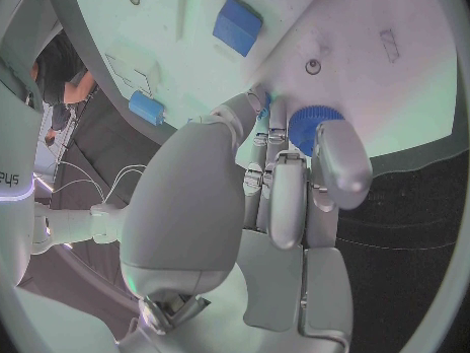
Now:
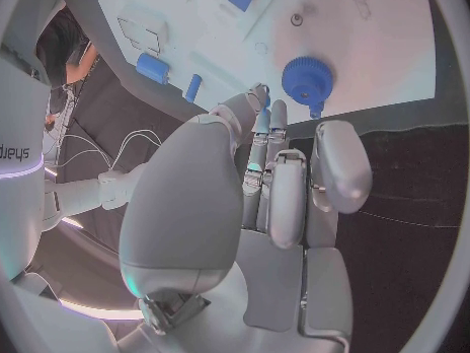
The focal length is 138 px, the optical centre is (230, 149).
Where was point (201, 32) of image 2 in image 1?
[194, 76]
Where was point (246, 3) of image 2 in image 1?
[247, 45]
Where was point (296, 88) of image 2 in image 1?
[304, 143]
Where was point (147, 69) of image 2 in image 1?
[140, 108]
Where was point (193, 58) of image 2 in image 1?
[188, 103]
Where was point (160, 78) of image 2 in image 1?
[154, 119]
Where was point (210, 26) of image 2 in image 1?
[204, 70]
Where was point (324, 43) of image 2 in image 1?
[341, 91]
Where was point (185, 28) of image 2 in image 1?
[178, 71]
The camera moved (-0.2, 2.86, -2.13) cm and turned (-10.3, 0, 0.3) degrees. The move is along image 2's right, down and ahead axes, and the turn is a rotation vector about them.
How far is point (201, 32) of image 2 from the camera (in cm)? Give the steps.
Same point in image 1: (194, 76)
Lens distortion: too large to triangulate
Estimated depth ≈ 14.1 cm
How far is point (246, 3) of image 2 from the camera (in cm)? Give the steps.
Same point in image 1: (247, 45)
Lens distortion: too large to triangulate
Estimated depth ≈ 7.4 cm
